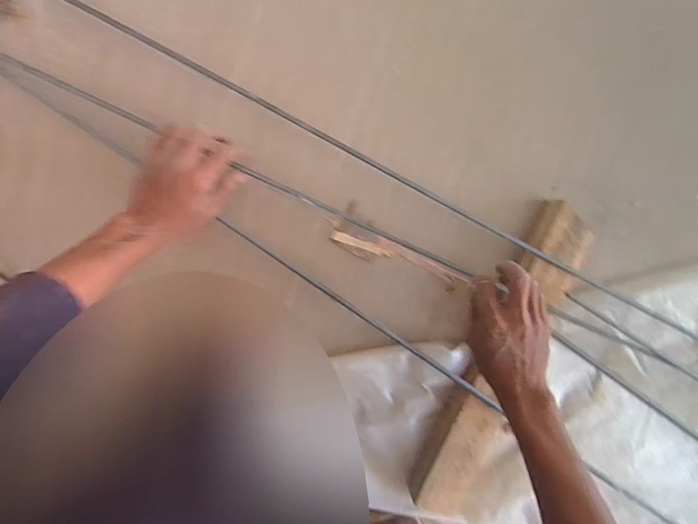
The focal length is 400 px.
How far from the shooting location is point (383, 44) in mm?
464

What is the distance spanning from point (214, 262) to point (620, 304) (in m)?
0.512

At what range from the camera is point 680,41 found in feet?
1.703

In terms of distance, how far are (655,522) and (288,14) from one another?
79.4 cm

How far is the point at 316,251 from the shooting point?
489 millimetres

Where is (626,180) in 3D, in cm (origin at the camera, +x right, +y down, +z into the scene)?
(36.7, -10.7, 50.3)

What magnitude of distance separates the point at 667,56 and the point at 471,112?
0.346 m

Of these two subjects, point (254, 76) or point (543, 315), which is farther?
point (254, 76)

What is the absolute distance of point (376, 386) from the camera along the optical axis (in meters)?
0.496

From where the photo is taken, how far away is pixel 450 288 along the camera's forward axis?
50.3 centimetres

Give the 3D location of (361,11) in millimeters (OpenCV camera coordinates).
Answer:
(16, -300, 461)

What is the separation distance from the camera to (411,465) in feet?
1.647

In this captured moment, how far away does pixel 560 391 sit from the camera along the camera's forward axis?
0.536m

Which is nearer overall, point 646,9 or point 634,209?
point 634,209

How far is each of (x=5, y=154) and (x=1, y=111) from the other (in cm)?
4.7

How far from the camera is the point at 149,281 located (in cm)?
43.7

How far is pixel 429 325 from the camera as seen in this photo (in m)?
0.506

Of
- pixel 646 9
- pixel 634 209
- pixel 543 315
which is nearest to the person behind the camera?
pixel 543 315

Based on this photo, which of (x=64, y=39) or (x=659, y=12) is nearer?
(x=64, y=39)

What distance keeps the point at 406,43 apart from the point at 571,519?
0.520 m

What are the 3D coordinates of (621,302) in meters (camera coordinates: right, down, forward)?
(0.354, 0.051, 0.502)

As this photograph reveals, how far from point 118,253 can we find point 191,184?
3.56 inches

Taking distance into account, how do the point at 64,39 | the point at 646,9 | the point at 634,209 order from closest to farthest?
the point at 64,39 → the point at 634,209 → the point at 646,9
